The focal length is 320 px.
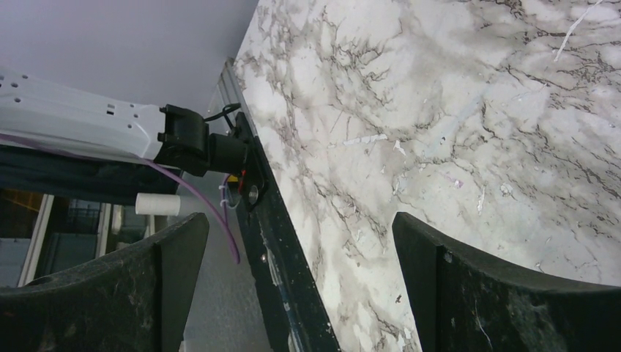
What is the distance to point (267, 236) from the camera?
460 mm

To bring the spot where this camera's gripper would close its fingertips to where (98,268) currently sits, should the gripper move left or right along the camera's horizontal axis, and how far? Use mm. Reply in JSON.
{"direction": "left", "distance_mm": 50}

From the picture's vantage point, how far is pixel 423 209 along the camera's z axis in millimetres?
255

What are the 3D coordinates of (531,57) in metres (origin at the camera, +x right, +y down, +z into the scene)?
(0.142, -0.078, 0.204)

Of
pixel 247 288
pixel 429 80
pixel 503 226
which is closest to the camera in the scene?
pixel 503 226

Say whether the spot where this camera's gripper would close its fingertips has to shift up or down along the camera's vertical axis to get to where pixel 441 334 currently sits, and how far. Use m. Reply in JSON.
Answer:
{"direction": "down", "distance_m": 0.029}

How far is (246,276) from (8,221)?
222.7cm

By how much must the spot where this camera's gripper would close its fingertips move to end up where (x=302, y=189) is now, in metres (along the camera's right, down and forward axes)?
(-0.006, -0.004, 0.251)

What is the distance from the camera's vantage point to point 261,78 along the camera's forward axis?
21.67 inches

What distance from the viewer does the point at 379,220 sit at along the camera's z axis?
0.954ft

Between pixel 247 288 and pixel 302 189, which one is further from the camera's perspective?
pixel 247 288

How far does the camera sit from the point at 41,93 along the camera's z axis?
1.170 feet

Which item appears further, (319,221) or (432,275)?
(319,221)

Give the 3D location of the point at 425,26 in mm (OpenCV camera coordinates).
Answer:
(98, -132, 276)

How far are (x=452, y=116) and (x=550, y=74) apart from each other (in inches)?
2.58

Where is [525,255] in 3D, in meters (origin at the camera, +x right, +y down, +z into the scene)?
(0.130, 0.047, 0.192)

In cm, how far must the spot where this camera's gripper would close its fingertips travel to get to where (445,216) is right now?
14.0

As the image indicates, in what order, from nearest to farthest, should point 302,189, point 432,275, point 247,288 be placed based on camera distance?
1. point 432,275
2. point 302,189
3. point 247,288

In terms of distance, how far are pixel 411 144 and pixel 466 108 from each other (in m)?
0.05

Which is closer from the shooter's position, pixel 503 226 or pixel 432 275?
pixel 432 275

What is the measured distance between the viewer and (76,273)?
80mm

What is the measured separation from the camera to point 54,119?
14.31 inches

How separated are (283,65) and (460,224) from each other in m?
0.37

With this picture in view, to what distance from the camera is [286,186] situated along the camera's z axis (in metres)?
0.43

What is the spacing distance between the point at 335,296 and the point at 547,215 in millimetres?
207

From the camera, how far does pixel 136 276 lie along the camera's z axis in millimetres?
88

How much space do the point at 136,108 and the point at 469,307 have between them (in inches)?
18.01
